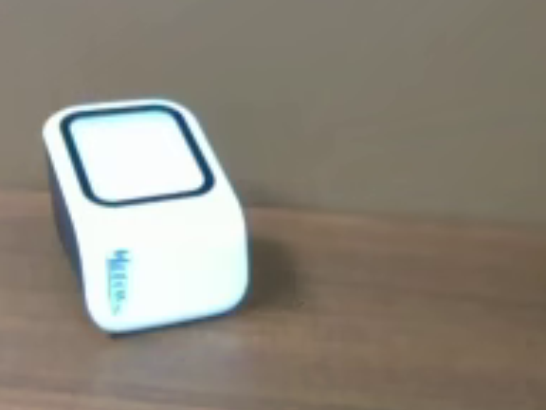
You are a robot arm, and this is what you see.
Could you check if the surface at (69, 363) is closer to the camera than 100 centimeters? yes
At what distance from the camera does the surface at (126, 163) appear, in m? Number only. 0.504
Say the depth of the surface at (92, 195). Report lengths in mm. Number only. 484
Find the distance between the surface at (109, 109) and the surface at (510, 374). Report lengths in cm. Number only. 26.7
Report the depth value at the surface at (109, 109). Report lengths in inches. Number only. 21.1
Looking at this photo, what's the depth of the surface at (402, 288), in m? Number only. 0.536
